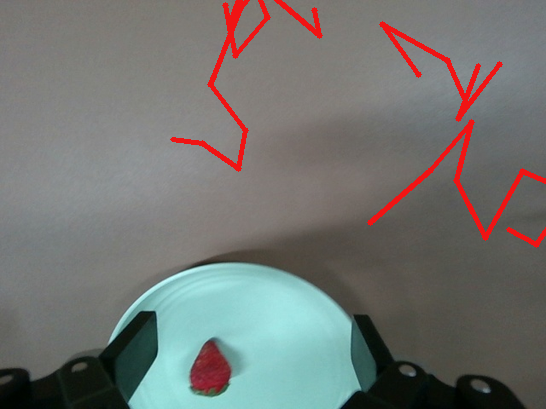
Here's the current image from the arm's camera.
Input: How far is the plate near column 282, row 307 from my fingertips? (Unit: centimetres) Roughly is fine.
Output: approximately 9 centimeters
